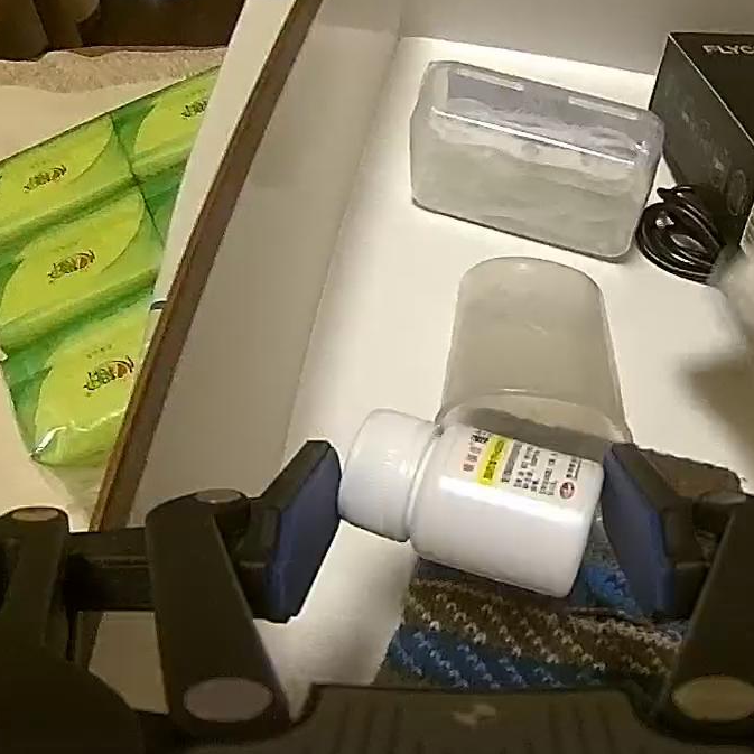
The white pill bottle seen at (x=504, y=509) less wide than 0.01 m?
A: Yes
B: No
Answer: B
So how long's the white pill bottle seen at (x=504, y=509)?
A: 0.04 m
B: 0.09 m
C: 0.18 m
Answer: A
